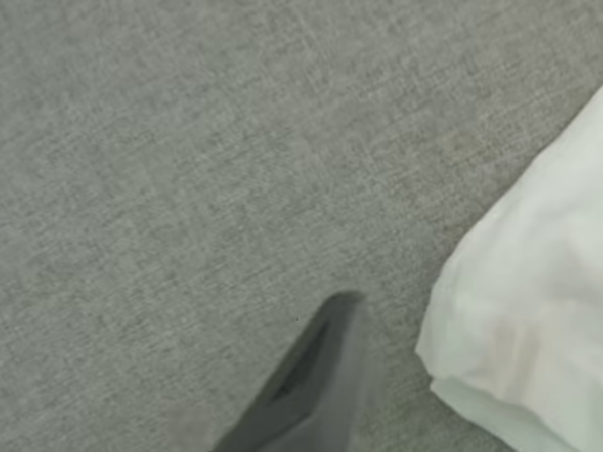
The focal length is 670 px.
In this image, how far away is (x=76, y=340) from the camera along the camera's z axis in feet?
0.558

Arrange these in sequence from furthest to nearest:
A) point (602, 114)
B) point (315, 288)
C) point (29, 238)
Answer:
point (29, 238) → point (315, 288) → point (602, 114)

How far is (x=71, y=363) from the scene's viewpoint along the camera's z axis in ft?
0.560

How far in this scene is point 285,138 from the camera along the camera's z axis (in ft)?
0.505

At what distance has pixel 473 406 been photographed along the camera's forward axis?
141 mm

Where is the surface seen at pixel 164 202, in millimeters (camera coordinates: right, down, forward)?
(-30, -5, 163)

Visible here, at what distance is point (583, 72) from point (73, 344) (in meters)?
0.132

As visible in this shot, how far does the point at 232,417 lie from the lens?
0.521 feet

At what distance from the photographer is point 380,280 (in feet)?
0.484

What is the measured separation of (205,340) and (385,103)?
0.068 m

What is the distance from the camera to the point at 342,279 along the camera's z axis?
15.0 centimetres

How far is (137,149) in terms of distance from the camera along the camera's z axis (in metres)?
0.165

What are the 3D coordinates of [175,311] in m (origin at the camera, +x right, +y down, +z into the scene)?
(-0.028, 0.020, 0.162)

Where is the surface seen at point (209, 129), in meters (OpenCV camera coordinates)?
(-0.020, -0.022, 0.160)

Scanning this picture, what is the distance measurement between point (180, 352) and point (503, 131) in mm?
89

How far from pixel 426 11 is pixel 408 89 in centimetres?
1.7

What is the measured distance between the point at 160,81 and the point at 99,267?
0.045 m

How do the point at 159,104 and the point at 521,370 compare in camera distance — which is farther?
the point at 159,104

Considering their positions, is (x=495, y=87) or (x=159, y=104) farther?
(x=159, y=104)

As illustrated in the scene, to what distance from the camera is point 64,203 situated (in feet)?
0.560

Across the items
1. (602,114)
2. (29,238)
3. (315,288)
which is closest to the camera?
(602,114)

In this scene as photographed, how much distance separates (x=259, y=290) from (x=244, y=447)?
0.264ft

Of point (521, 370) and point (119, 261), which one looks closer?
point (521, 370)
